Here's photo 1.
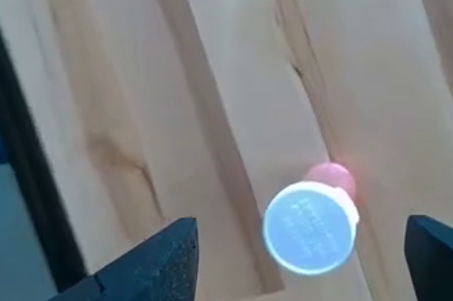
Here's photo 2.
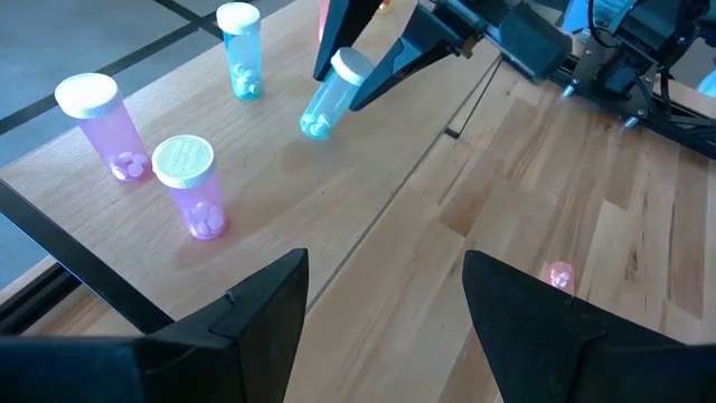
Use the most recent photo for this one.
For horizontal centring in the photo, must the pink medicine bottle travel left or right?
right
